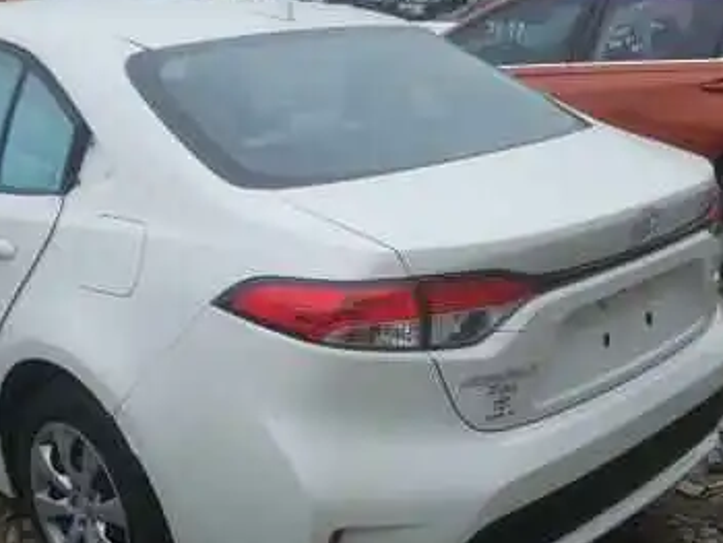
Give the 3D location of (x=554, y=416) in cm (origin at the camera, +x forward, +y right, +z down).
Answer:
(274, 41, 31)

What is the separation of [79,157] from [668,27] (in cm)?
390

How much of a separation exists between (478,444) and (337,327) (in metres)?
0.38

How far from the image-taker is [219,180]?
9.30ft

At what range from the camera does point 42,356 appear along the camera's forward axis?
302cm

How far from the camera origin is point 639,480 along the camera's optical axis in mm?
2990

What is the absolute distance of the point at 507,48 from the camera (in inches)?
270

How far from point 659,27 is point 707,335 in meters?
3.33

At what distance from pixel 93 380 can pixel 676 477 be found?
1.43 metres

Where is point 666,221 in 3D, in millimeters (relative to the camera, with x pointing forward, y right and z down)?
(3000, 701, -113)

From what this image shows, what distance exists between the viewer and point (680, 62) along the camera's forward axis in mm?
6120

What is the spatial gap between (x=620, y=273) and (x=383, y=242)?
0.61 meters

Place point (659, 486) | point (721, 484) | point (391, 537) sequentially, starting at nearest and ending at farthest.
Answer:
point (391, 537) → point (659, 486) → point (721, 484)

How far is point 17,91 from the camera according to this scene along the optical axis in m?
3.37

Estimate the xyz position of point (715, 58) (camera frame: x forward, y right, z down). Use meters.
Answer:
(6.03, 1.63, -0.97)

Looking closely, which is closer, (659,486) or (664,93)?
(659,486)

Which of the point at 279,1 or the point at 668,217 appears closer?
the point at 668,217

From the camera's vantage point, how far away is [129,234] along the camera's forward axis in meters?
2.89

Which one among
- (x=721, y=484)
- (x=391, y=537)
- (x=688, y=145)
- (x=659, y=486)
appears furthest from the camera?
(x=688, y=145)

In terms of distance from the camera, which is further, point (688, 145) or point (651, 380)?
point (688, 145)

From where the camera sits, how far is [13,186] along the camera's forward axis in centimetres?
328

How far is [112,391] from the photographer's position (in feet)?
9.27

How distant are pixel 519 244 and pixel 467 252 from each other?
12 cm
